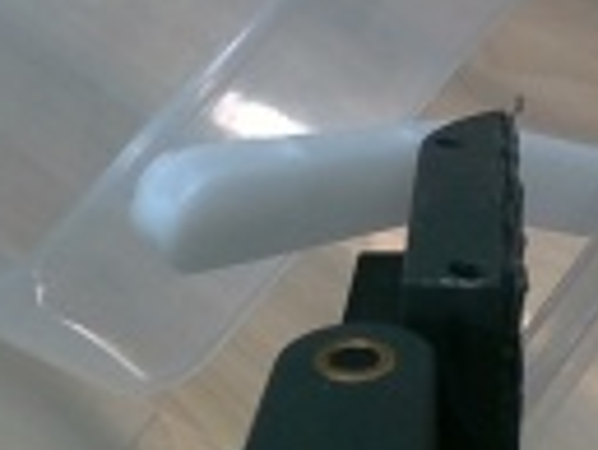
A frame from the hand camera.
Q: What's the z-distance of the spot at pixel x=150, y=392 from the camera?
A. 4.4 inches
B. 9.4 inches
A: B
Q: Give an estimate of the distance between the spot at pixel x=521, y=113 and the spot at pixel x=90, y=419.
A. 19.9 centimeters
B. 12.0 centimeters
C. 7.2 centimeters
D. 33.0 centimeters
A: B
